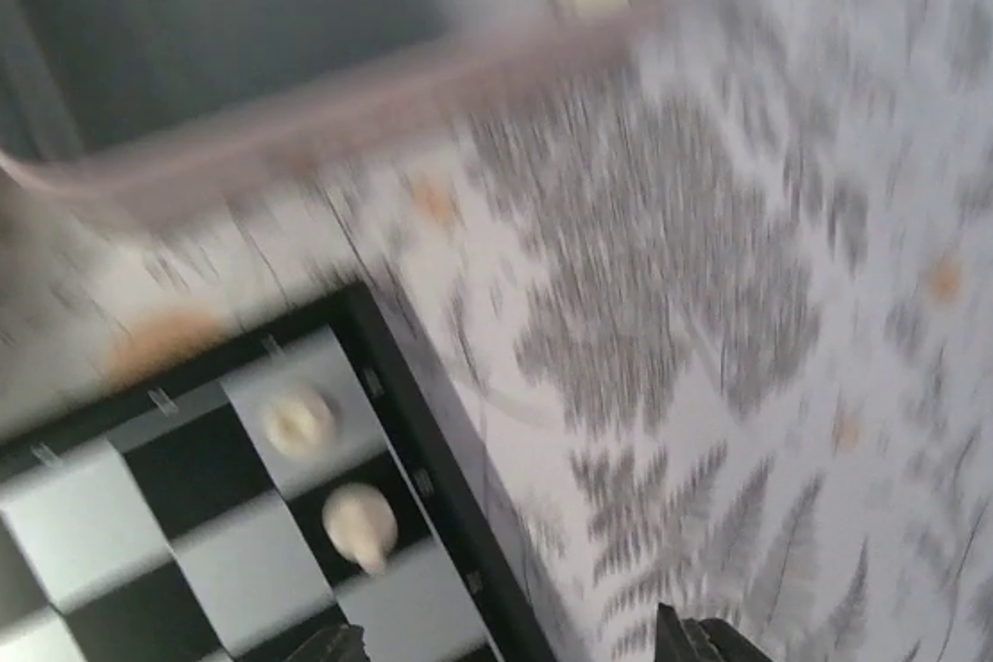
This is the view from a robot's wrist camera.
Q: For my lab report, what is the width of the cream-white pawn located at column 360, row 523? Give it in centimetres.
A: 2.2 centimetres.
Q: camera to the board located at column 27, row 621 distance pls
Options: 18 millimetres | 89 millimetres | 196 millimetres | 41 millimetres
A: 196 millimetres
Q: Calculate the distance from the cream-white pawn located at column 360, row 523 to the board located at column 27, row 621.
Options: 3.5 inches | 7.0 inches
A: 3.5 inches
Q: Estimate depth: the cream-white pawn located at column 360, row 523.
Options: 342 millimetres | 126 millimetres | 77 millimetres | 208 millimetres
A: 208 millimetres
